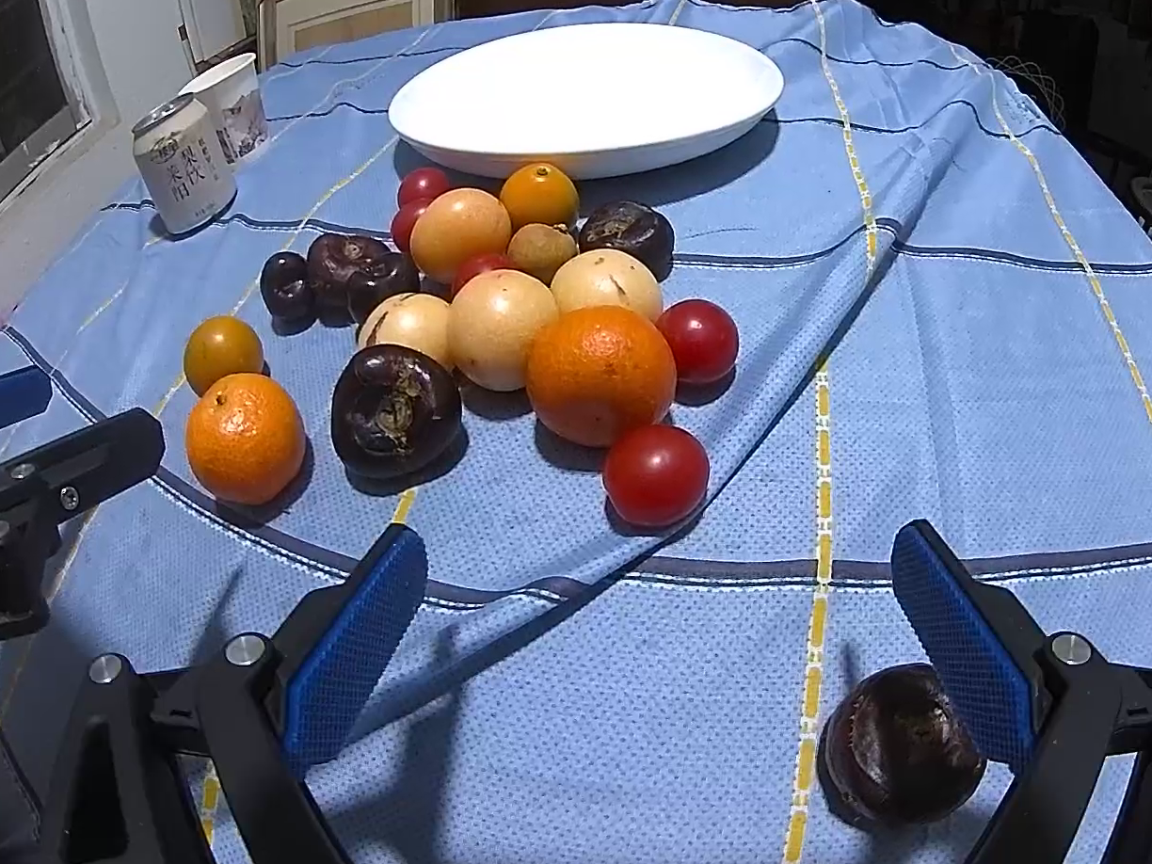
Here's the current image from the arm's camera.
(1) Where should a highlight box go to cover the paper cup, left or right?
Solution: left
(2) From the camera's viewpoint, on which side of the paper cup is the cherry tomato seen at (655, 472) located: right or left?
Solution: right
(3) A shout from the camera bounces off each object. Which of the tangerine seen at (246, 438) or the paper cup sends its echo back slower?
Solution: the paper cup
